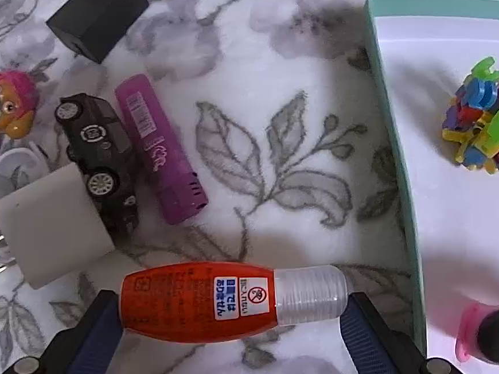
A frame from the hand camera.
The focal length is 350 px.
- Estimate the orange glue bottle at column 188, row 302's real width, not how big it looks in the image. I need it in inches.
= 1
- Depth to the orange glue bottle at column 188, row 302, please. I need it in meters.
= 0.10
